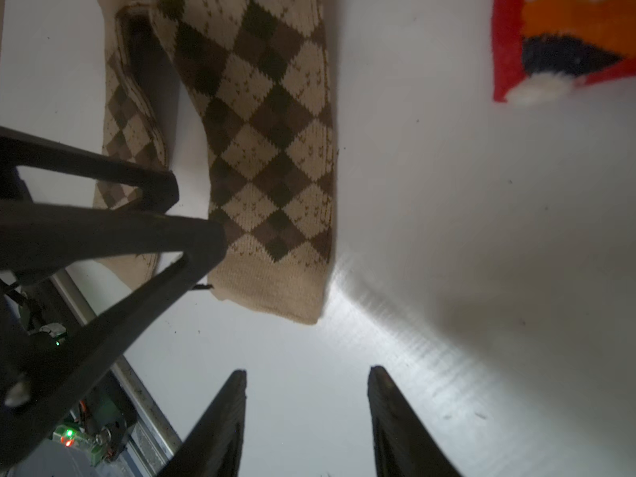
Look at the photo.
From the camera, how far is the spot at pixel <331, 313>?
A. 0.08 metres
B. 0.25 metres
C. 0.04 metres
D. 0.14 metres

D

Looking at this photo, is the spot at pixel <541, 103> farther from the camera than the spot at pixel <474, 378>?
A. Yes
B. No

B

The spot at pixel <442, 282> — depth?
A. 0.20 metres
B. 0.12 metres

B

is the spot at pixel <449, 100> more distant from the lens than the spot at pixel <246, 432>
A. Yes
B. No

B

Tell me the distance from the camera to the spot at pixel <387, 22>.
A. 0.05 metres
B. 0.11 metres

B

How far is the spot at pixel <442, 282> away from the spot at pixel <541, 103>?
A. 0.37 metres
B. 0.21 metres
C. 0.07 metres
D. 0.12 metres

C

